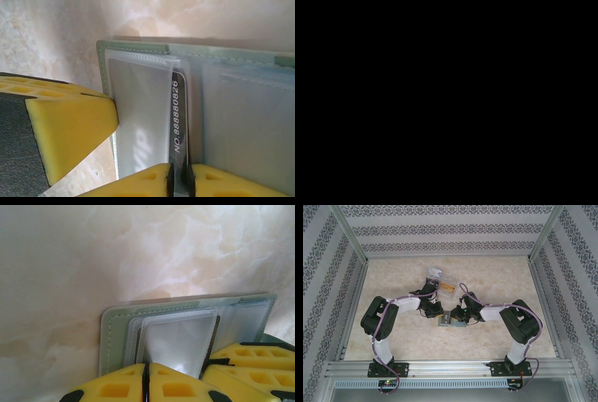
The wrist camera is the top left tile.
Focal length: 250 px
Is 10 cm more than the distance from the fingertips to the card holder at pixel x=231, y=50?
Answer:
Yes.
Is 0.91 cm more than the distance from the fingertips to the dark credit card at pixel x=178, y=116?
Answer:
No.
